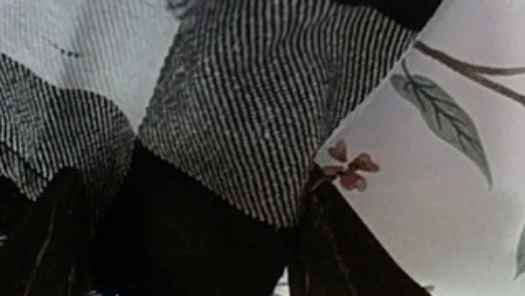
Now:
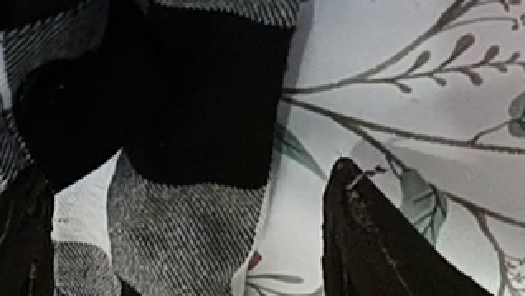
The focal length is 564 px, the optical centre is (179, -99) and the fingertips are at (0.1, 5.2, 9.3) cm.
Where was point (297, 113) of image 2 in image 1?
[488, 95]
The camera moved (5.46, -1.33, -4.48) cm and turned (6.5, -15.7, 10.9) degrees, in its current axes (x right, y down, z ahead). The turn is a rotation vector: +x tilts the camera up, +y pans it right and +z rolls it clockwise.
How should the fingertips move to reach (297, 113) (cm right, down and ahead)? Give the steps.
Match in image 1: (488, 95)
Lens distortion: too large to triangulate
Depth by eye: about 10.5 cm
Right of the camera: about 2.3 cm
Down from the camera: about 4.2 cm
Offset = (right, down, depth) - fingertips = (2.3, 4.2, 10.5) - (0.1, 5.2, 9.3) = (2.2, -1.0, 1.2) cm
Would closing now pinch that exact spot? maybe
